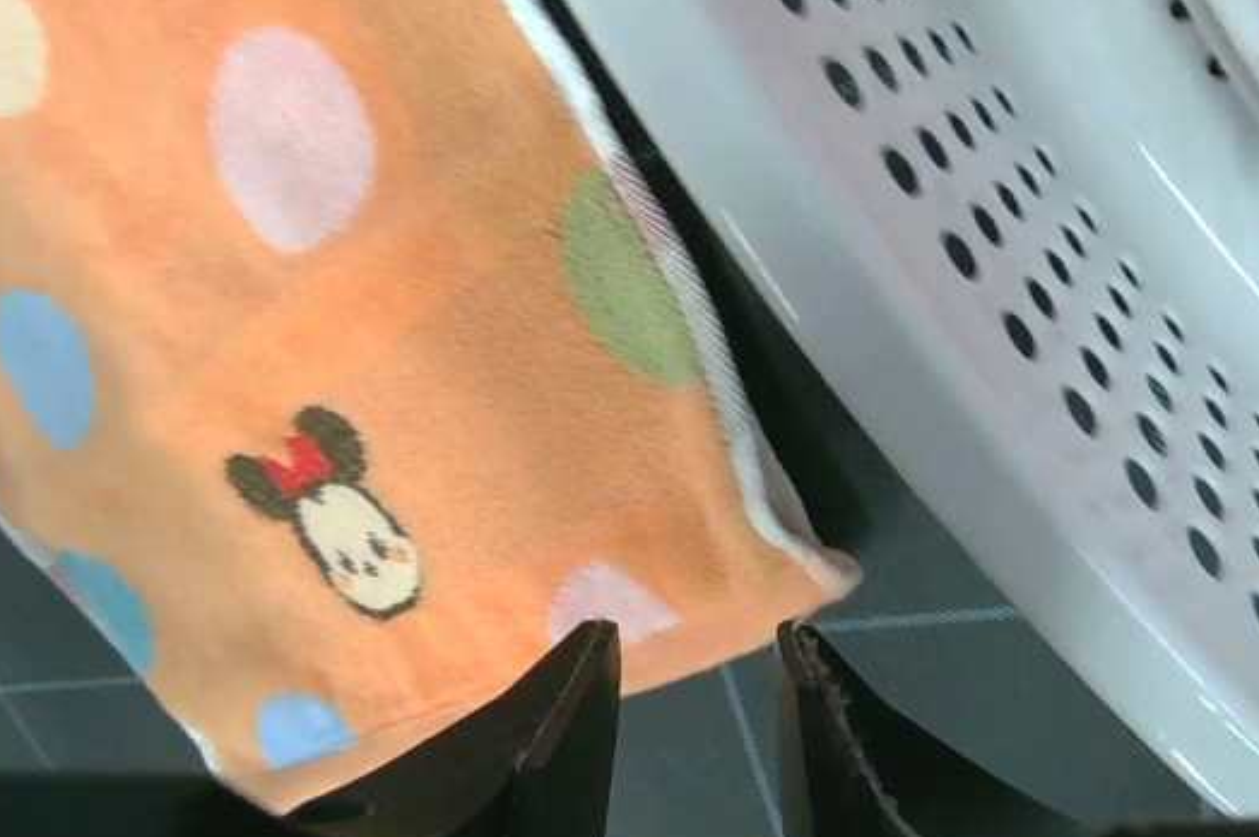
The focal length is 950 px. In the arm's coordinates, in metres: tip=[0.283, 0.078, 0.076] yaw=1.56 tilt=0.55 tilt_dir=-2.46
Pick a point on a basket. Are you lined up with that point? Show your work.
Basket: pixel (1173, 395)
Going straight down, the gripper lands at: (785, 514)
Gap right in the image ≈ 0.064 m
Gap up in the image ≈ 0.040 m
Image right, in the arm's axes = (cos(yaw), sin(yaw)) = (cos(1.56), sin(1.56)) = (0.011, 1.000)
Image up, in the arm's axes = (-sin(yaw), cos(yaw)) = (-1.000, 0.011)
Move = gap right · image right + gap up · image up = 0.064 · (0.011, 1.000) + 0.040 · (-1.000, 0.011) = (-0.039, 0.064) m
Goal = tip + move = (0.283, 0.078) + (-0.039, 0.064) = (0.244, 0.142) m
Distance to move = √((-0.039)² + 0.064²) = 0.075 m
Lined up (within 0.02 m)? 0.075 ≥ 0.02, so no
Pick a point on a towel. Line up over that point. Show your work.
Towel: pixel (333, 369)
Going straight down, the gripper lands at: (785, 514)
Gap right in the image ≈ -0.122 m
Gap up in the image ≈ 0.013 m
Image right, in the arm's axes = (cos(yaw), sin(yaw)) = (cos(1.56), sin(1.56)) = (0.011, 1.000)
Image up, in the arm's axes = (-sin(yaw), cos(yaw)) = (-1.000, 0.011)
Move = gap right · image right + gap up · image up = -0.122 · (0.011, 1.000) + 0.013 · (-1.000, 0.011) = (-0.014, -0.122) m
Goal = tip + move = (0.283, 0.078) + (-0.014, -0.122) = (0.269, -0.044) m
Distance to move = √((-0.014)² + (-0.122)²) = 0.123 m
Lined up before the move (within 0.02 m)? 0.123 ≥ 0.02, so no
